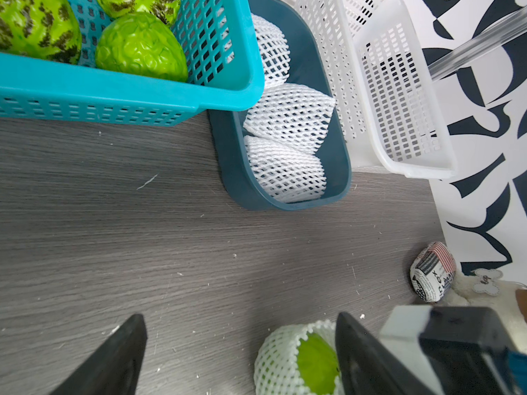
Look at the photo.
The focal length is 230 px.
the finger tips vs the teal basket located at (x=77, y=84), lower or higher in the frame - lower
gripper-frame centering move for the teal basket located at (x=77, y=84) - 7.5 centimeters to the left, 8.2 centimeters up
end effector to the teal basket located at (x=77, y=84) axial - 5.7 centimeters
